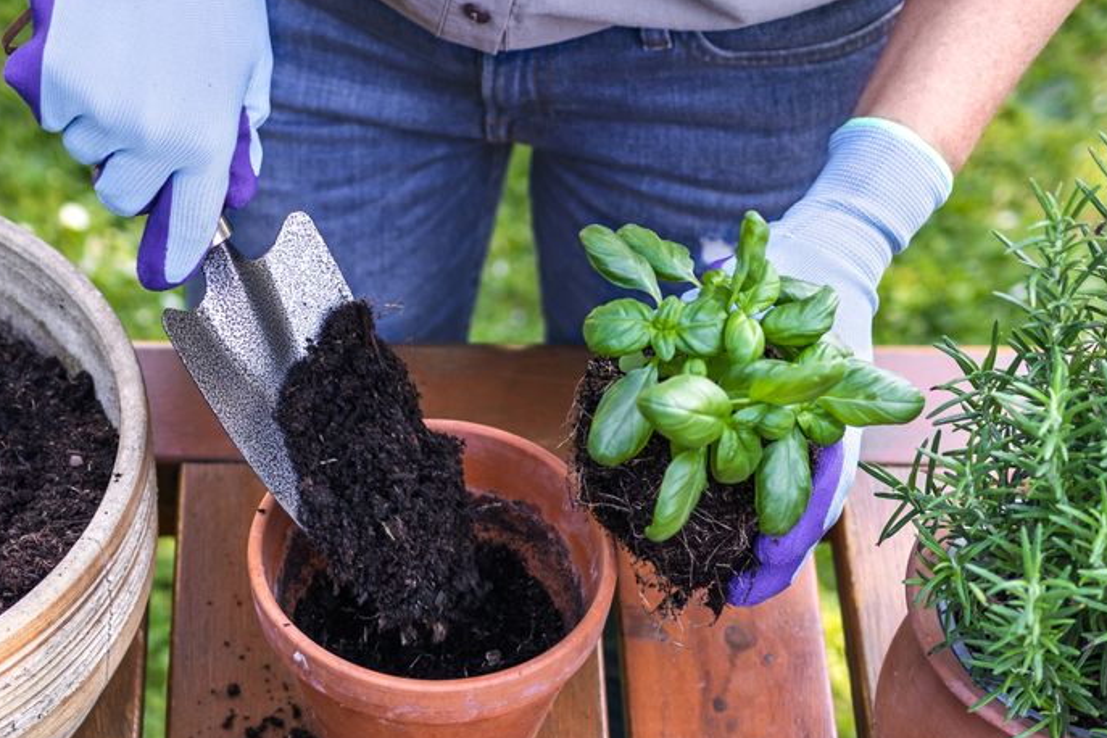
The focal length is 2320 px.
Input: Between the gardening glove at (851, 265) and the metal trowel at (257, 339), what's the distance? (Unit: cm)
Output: 23.8 cm
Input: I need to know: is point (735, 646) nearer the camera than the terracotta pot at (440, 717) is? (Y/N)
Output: N
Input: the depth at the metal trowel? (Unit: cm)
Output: 90.9 cm
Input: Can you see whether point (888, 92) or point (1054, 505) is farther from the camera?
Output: point (888, 92)
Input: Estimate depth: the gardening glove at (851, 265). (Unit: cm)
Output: 92.5 cm
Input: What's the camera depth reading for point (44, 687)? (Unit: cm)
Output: 84.7 cm
